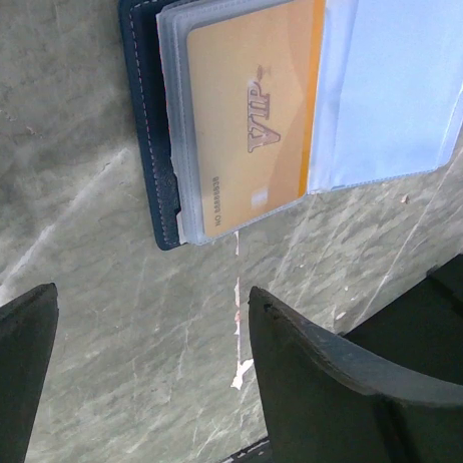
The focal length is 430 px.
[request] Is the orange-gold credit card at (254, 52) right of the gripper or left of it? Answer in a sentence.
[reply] To line up with the orange-gold credit card at (254, 52), the gripper must shift right.
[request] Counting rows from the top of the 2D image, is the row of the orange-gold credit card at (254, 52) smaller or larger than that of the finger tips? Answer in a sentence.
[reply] The row number is smaller for the orange-gold credit card at (254, 52).
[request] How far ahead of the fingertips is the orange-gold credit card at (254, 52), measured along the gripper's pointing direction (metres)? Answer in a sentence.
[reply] Along the tool axis, the orange-gold credit card at (254, 52) sits beyond the tool tip by 0.061 metres.
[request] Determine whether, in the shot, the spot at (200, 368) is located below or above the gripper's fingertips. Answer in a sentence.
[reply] In the shot, the spot at (200, 368) is below the gripper's fingertips.
